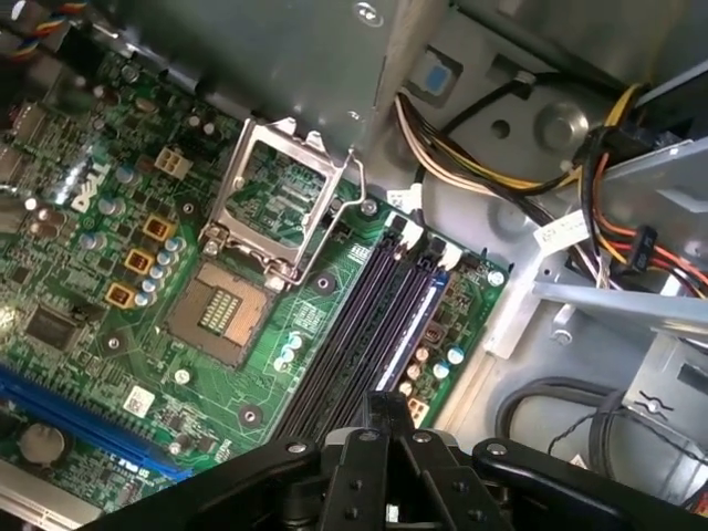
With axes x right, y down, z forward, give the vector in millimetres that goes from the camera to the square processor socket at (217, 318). (-67, 23, 212)
